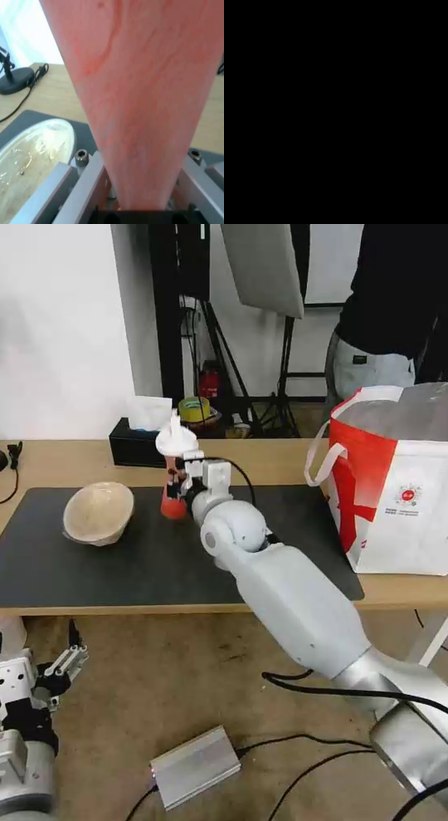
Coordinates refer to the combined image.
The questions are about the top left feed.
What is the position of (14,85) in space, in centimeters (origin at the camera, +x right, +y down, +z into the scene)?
(-38.3, -7.7, 59.0)

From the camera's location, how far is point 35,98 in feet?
1.769

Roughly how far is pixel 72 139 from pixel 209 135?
0.282 m

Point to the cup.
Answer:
[141, 93]

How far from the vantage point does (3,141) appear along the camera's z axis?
0.413 meters

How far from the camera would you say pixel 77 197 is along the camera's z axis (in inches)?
2.59

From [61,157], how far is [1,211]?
0.109m

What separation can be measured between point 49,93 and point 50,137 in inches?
10.90

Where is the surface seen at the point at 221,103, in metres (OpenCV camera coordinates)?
(0.277, -0.016, 0.374)

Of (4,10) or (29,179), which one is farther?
(4,10)

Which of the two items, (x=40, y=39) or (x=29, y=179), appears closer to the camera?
(x=29, y=179)

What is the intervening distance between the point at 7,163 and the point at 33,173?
0.046 meters

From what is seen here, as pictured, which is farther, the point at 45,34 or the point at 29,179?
the point at 45,34

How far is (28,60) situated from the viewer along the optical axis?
0.824 m

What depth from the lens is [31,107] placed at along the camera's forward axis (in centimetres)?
50.3

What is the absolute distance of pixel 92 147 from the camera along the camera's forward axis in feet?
1.126

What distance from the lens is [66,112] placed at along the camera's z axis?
451mm

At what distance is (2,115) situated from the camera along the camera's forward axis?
0.503 metres
